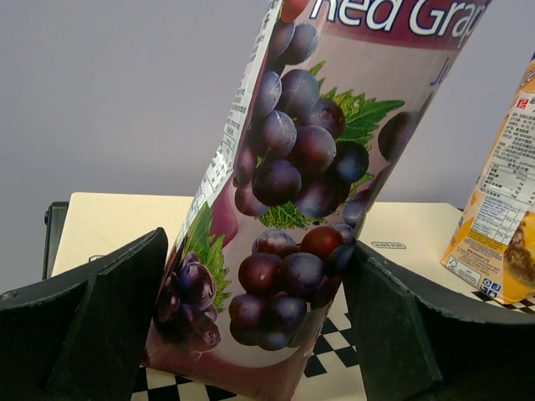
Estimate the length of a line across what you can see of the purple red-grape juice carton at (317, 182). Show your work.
Actual size ≈ 5.4 cm
Edges: (223, 135), (369, 208)
Size in the image = sqrt((369 - 223)^2 + (208 - 135)^2) = 163 px
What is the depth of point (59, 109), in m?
0.277
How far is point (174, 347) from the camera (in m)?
0.123
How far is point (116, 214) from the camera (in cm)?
25.3
